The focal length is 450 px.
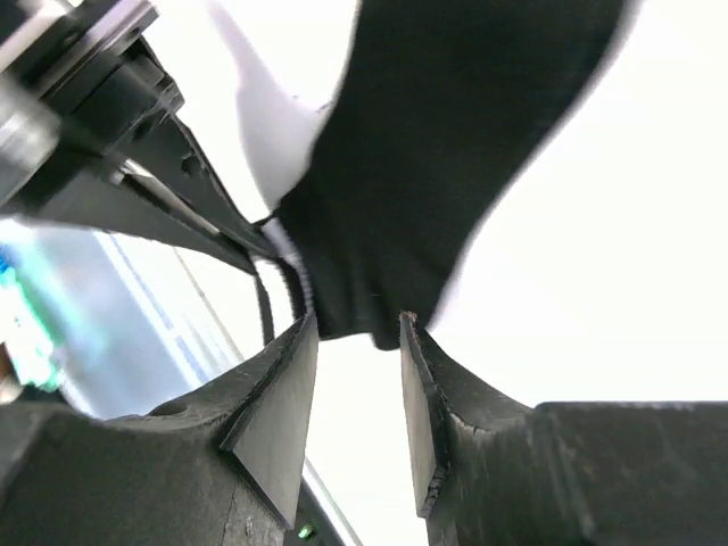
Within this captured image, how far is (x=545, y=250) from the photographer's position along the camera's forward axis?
0.164 metres

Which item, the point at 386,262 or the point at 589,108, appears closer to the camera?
the point at 589,108

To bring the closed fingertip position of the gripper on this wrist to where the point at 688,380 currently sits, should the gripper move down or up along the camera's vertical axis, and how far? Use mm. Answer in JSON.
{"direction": "down", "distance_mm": 19}

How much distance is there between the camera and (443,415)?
7.2 centimetres

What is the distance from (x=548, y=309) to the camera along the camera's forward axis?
17.2cm

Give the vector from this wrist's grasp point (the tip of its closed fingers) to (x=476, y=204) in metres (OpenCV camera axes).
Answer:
(0.045, -0.044, 0.023)

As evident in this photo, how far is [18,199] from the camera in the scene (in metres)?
0.120

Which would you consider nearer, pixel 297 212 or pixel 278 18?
pixel 278 18

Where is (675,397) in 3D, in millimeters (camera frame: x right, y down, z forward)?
(107, 45, 156)

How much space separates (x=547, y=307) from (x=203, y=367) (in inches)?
11.51

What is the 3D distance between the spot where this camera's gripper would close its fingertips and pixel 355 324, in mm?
85

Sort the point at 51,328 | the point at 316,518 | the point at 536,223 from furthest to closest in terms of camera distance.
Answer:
the point at 51,328, the point at 316,518, the point at 536,223

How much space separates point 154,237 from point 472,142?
4.91 inches

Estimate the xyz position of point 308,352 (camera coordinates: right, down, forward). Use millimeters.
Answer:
(-20, 25, 136)

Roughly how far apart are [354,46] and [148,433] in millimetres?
172

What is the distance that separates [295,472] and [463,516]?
0.064 m

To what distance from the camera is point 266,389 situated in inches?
3.45

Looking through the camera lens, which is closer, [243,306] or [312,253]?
[312,253]

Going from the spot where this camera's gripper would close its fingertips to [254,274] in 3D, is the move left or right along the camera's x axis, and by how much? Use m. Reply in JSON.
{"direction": "left", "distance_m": 0.054}

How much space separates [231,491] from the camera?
6.6cm

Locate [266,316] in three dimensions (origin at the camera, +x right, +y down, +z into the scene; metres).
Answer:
(-0.055, 0.024, 0.233)

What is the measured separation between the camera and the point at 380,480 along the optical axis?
285mm

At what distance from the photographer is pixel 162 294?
0.360m

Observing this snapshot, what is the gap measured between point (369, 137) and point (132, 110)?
0.094m

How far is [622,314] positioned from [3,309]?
0.742m

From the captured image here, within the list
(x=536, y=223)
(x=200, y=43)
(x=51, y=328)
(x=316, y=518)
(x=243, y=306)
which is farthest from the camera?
(x=51, y=328)

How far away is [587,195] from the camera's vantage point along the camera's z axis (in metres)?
0.148
